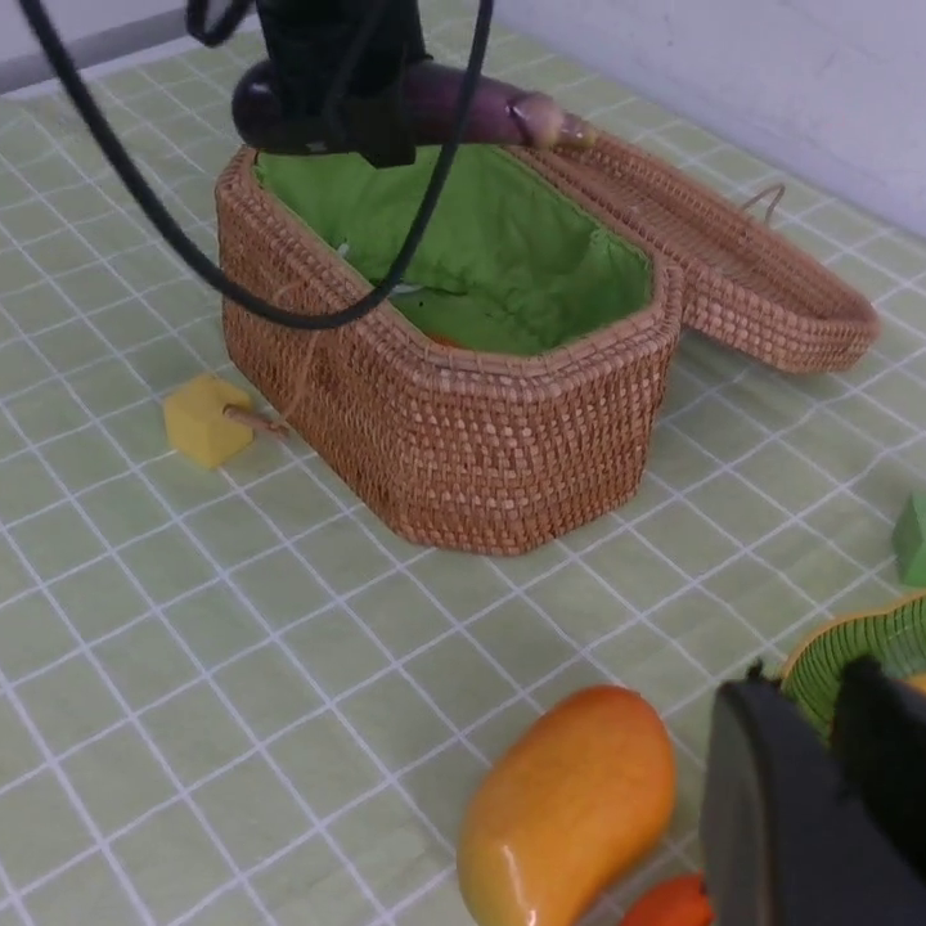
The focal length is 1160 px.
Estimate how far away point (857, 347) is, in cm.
66.3
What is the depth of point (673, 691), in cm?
55.4
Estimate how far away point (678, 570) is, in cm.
60.9
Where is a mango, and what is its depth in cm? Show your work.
Location: (576, 795)
Opposite edges: (504, 755), (623, 874)
Span in the image = √((623 - 504)² + (874 - 755)²) = 168 px
Actual span ≈ 6.4 cm
Distance from the camera = focal length × actual span / span in the image = 1160 × 6.4 / 168 = 44.2 cm
